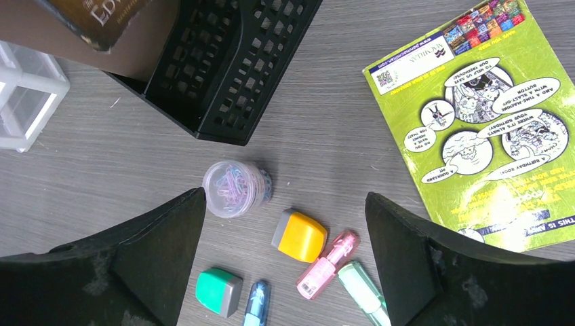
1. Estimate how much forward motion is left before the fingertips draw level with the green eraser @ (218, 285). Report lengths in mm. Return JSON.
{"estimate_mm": 25}
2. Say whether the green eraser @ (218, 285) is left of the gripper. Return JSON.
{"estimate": true}
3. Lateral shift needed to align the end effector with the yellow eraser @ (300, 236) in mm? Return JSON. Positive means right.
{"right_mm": 15}
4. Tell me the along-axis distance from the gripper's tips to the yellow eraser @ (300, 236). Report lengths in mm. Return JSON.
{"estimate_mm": 53}
